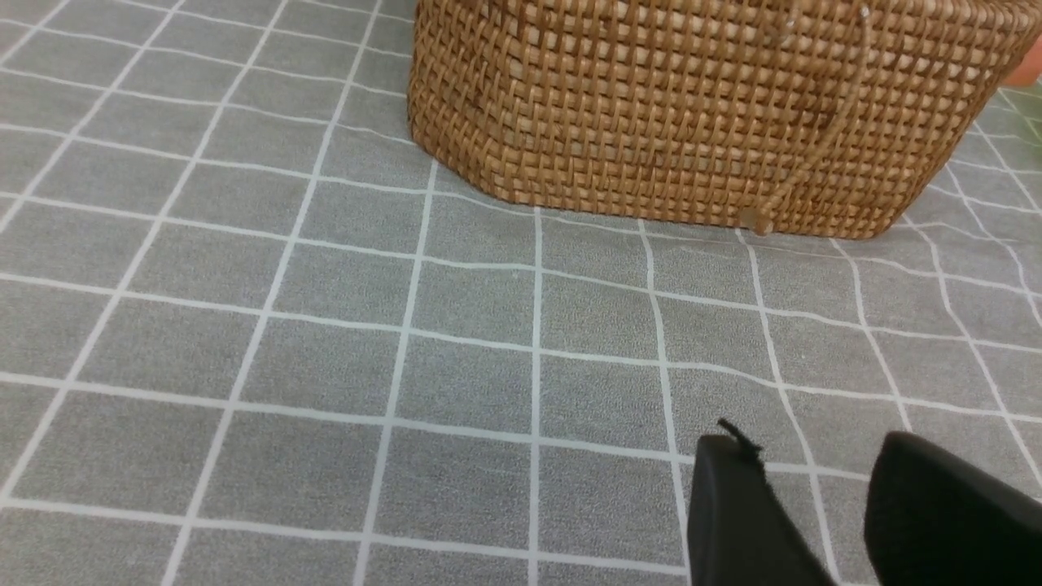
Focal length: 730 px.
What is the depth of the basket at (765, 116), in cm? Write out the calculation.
Actual span ≈ 24.8 cm
Opposite edges: (409, 119), (973, 119)
Span in pixels = 973 - 409 = 564 px
Depth = focal length × actual span / span in pixels = 730 × 24.8 / 564 = 32.1 cm
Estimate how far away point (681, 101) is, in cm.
30.0
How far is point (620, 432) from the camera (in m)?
0.26
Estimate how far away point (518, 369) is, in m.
0.27
